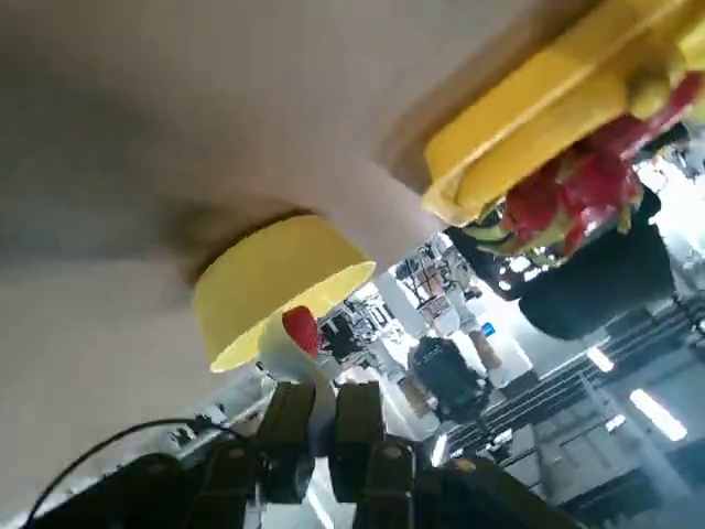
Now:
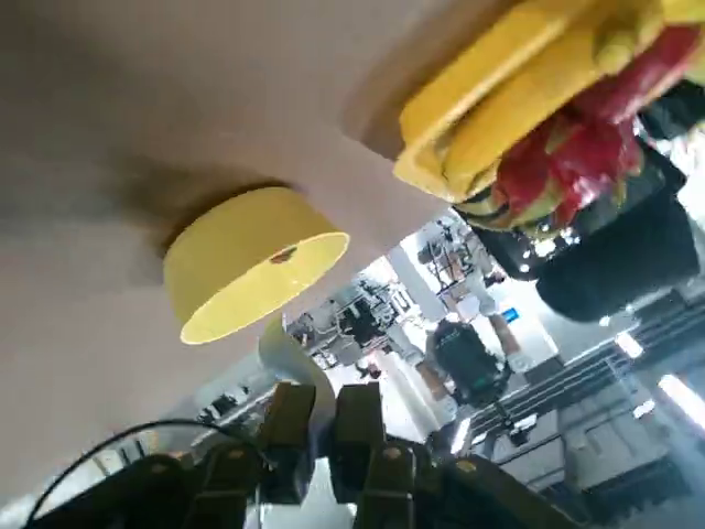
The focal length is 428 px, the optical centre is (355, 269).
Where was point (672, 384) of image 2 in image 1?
[641, 397]
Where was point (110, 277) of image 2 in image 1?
[139, 304]
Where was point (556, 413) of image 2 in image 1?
[532, 428]
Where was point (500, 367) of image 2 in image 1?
[481, 383]
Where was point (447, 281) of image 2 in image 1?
[425, 297]
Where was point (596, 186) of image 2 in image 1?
[601, 215]
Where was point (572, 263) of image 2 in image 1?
[557, 284]
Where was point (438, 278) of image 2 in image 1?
[416, 293]
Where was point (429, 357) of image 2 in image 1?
[411, 373]
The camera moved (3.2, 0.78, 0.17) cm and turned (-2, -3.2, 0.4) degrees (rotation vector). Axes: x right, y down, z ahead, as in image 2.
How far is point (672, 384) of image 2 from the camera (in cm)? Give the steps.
Match in image 1: (641, 397)
Lens distortion: small
Without the rotation = (641, 397) rotated by (2, 3.2, -0.4) degrees = (675, 384)
Shift in x = 675 − 672 = 3 px, too small to triangulate
Depth ≈ 432.1 cm
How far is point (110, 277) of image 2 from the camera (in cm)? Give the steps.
Match in image 1: (139, 304)
Lens distortion: small
Without the rotation = (139, 304) rotated by (2, 3.2, -0.4) degrees = (169, 290)
Shift in x = 169 − 110 = 59 px
Pixels from centre = 169 − 355 = -186 px
Depth = (focal length × move right − pixels from centre × move ahead) / shift = (428 × 3.2 − (-186) × 0.17) / 59 = (1369.6 − (-31.62)) / 59 = 1401.22 / 59 = 23.7 cm
